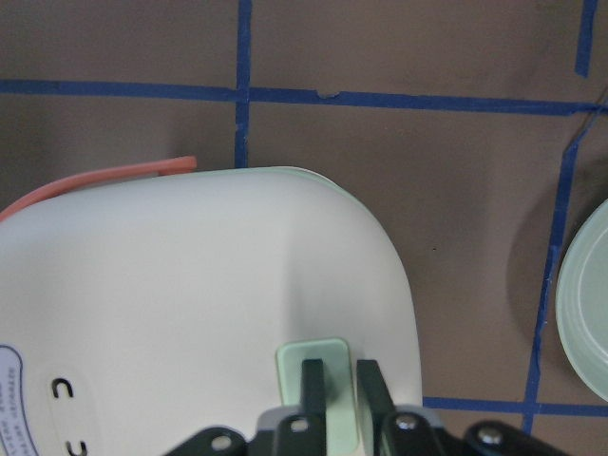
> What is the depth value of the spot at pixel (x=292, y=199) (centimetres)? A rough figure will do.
16 centimetres
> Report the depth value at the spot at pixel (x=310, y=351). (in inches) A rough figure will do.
6 inches
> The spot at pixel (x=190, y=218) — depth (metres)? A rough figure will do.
0.16 metres
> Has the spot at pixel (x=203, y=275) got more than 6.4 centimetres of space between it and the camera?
Yep
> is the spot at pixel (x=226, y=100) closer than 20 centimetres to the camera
Nope
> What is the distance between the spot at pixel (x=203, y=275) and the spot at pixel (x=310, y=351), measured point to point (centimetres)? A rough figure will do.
5 centimetres
